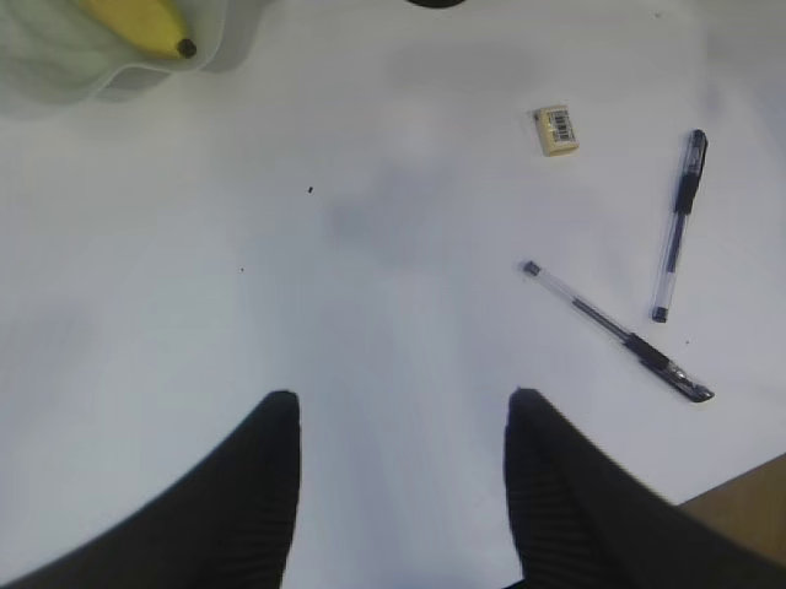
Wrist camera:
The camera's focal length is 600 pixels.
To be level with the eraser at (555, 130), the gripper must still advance 12.8 in.
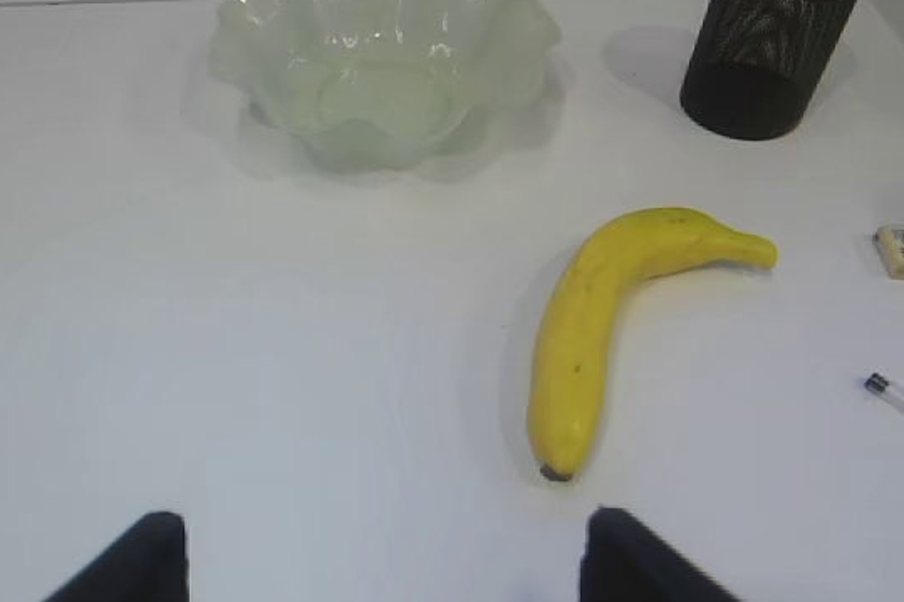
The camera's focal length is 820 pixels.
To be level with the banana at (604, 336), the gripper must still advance 10.7 in.
